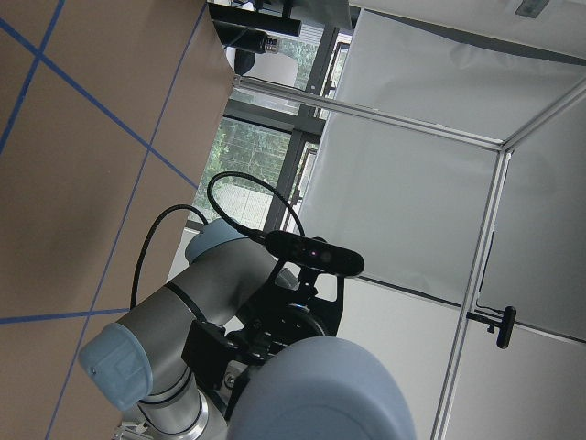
The nearer to the camera, of pixel x=209, y=257 and pixel x=368, y=54, is pixel x=209, y=257.
Seen from the camera, pixel x=164, y=181 lies at a depth of 112.9 centimeters.
A string stretched from pixel x=164, y=181 to pixel x=368, y=54 would measure 211.2 centimeters.
The photo places pixel x=238, y=36 at a depth of 125.7 centimeters.
Of pixel x=547, y=266 and pixel x=295, y=372, the one nearer the lens is pixel x=295, y=372.
The estimated distance from pixel x=202, y=37 to pixel x=209, y=257 is 81.6 centimeters.
